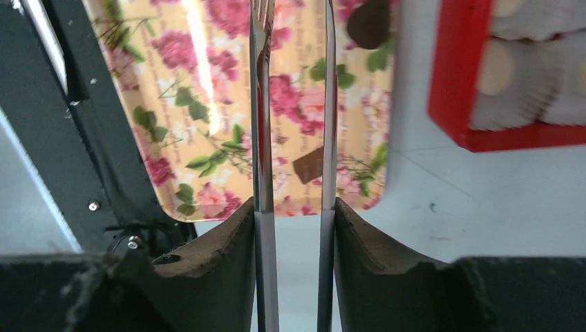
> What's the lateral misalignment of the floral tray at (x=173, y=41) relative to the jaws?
left: 9 centimeters
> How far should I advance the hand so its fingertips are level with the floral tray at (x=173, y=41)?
approx. 14 centimeters
